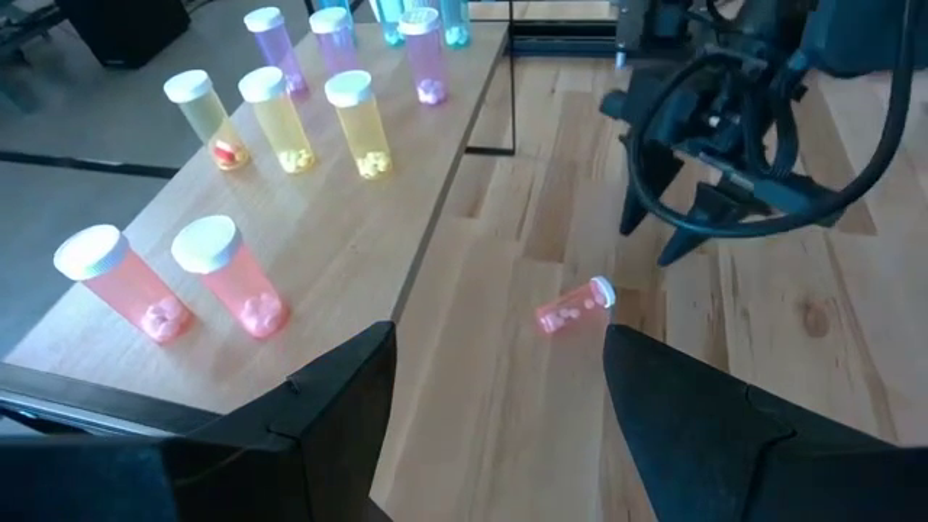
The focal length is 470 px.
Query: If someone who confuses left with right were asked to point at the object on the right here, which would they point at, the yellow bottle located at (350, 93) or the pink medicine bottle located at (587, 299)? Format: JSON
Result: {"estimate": "the yellow bottle"}
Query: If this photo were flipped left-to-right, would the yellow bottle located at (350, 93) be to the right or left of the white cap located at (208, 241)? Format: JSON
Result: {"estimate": "left"}
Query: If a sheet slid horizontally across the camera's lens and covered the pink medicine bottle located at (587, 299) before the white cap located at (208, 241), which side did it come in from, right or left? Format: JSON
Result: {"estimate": "right"}
